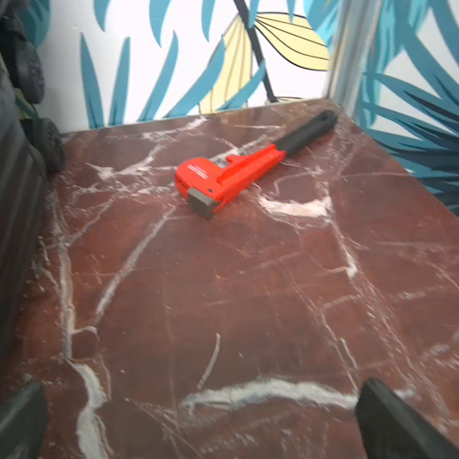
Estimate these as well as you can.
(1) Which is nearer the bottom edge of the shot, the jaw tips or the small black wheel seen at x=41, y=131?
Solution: The jaw tips.
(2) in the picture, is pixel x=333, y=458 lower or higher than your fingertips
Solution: Lower.
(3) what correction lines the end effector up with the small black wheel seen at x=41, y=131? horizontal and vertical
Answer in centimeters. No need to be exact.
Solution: 16 cm left, 2 cm up.
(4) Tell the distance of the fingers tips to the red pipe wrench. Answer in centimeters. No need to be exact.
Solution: 20 cm.
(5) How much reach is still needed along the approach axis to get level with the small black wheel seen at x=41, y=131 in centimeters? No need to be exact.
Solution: 25 cm.
